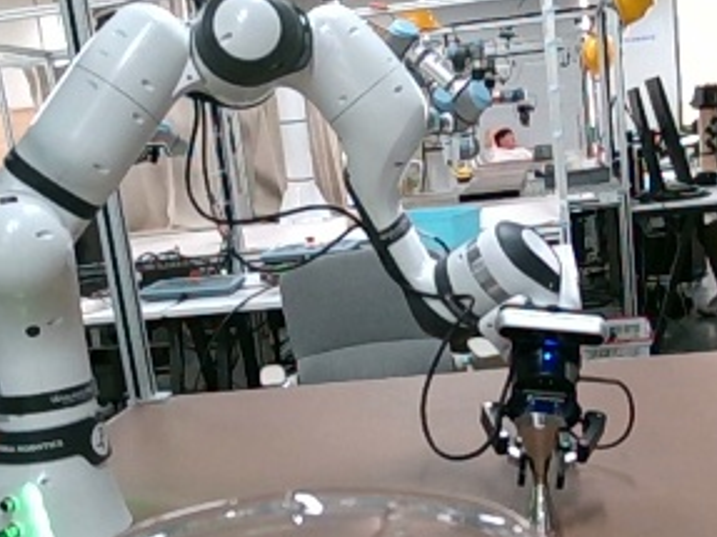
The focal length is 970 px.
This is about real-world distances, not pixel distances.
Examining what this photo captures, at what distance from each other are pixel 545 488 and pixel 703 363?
63.6 cm

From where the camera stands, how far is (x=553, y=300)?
39.07 inches

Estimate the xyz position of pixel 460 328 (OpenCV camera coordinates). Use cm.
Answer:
(11.1, 6.6, 103.7)

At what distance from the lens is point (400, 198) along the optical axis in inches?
41.57

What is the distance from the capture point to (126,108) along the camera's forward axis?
0.979 m

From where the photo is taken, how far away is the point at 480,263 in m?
1.014

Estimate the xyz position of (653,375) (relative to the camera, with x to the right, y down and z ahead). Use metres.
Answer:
(0.462, 0.169, 1.478)

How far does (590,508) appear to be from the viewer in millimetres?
1015

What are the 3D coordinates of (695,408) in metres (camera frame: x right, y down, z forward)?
(0.466, 0.194, 1.296)

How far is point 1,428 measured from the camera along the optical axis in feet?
3.415

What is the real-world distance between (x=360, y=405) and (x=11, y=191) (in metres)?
0.706

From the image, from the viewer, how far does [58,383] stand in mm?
1035

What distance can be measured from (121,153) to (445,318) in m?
0.374

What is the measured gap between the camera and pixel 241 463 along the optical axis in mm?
1319

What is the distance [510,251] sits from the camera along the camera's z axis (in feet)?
3.285

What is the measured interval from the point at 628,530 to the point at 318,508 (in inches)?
34.81
